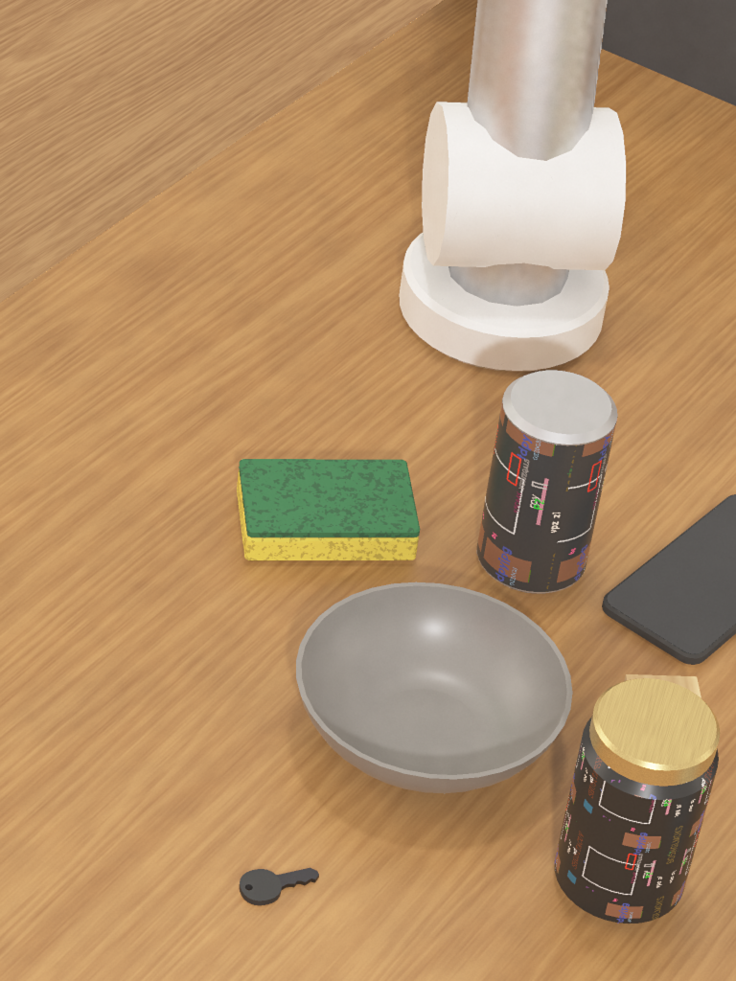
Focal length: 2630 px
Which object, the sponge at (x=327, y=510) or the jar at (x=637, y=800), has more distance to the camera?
The sponge
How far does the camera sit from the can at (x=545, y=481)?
Around 1.49 meters
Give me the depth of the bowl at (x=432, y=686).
Around 1.48 meters
